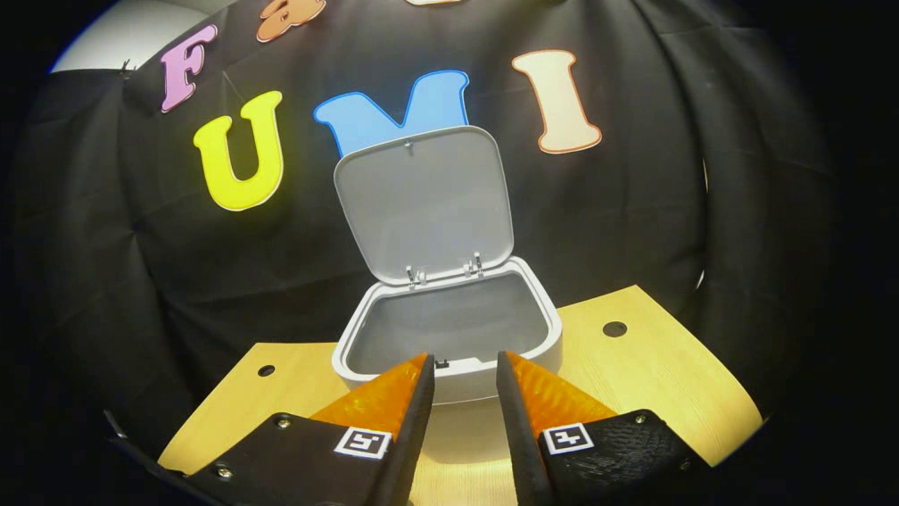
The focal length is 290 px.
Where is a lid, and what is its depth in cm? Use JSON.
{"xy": [422, 187], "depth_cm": 31.8}
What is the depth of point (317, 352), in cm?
59.0
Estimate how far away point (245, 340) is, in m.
0.68
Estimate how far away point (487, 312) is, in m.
0.37
